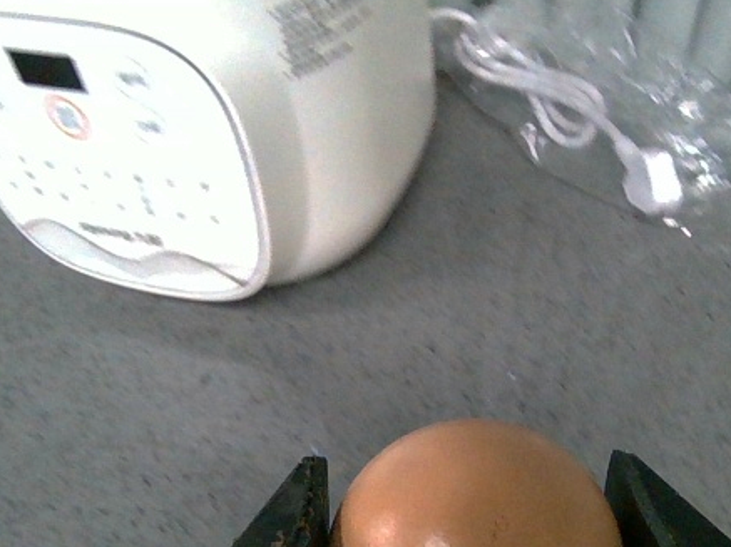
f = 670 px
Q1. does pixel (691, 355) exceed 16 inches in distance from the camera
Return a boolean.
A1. False

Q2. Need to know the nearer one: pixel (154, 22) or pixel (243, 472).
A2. pixel (154, 22)

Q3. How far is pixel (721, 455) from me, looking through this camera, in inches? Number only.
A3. 10.2

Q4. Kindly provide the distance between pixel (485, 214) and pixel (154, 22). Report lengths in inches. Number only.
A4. 8.5

